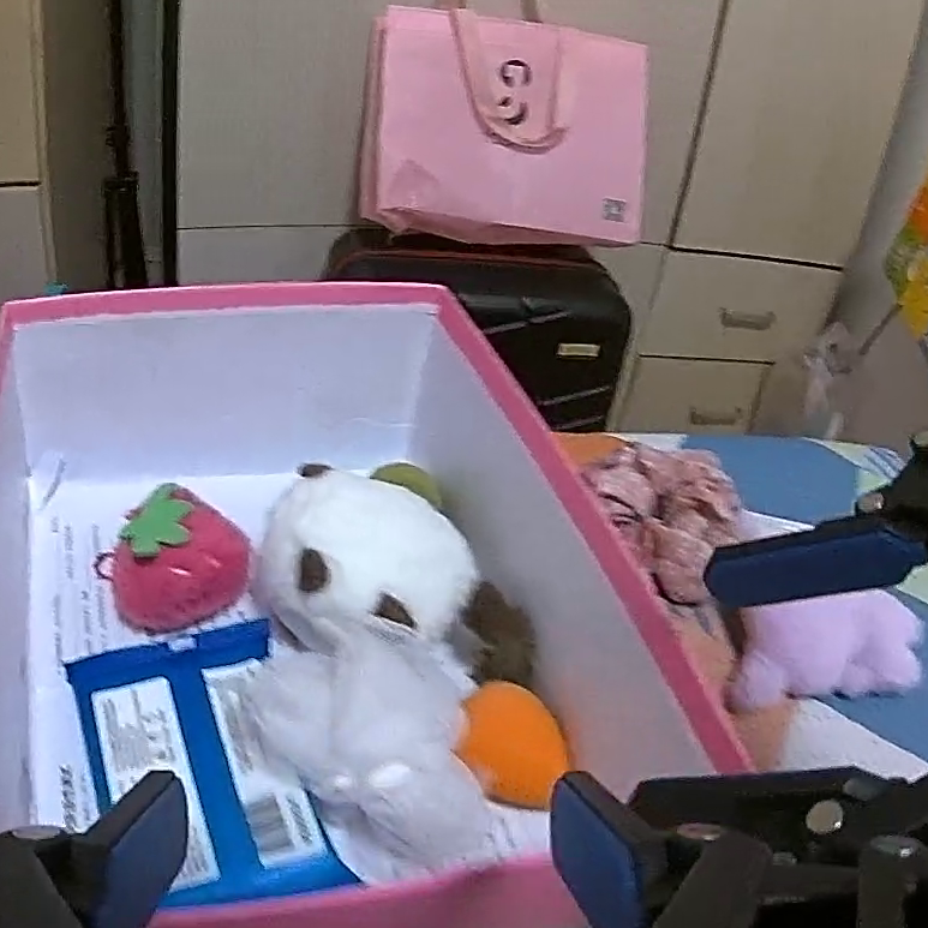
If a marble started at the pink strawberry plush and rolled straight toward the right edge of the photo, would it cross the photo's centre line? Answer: Yes
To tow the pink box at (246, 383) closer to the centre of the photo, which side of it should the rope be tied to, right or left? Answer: Right
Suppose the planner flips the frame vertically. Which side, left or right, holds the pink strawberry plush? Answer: Left
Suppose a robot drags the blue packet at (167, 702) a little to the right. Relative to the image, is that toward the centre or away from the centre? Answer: Toward the centre
